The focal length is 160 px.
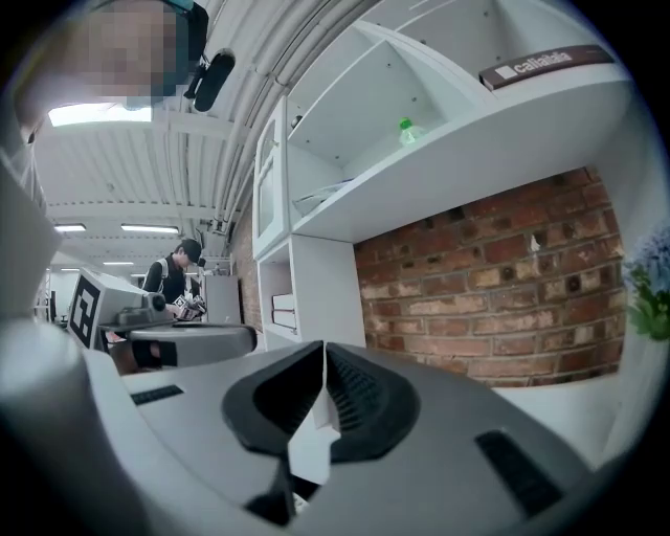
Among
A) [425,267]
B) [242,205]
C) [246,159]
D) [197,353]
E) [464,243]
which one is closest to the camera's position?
[197,353]

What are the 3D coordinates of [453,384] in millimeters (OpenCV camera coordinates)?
(51, 47, 44)

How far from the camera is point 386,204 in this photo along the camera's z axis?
0.910 ft

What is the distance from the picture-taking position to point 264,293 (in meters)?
0.56

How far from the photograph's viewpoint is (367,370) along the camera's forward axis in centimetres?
7.1

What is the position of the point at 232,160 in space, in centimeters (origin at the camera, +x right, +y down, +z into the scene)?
(-105.1, -119.1, 143.5)

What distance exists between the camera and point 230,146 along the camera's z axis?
1145 mm

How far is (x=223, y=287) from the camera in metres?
2.17

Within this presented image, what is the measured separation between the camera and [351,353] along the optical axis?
0.303 ft

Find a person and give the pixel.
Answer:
(176,274)

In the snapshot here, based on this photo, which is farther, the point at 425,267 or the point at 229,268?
the point at 229,268

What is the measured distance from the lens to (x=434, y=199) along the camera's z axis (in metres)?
0.26

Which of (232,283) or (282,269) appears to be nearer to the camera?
(282,269)

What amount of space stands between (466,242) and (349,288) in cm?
34.4

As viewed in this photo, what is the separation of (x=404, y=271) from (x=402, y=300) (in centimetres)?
9.2

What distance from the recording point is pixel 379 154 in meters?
0.44

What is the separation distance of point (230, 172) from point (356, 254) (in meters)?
1.91

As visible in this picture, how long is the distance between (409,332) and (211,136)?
2.18m
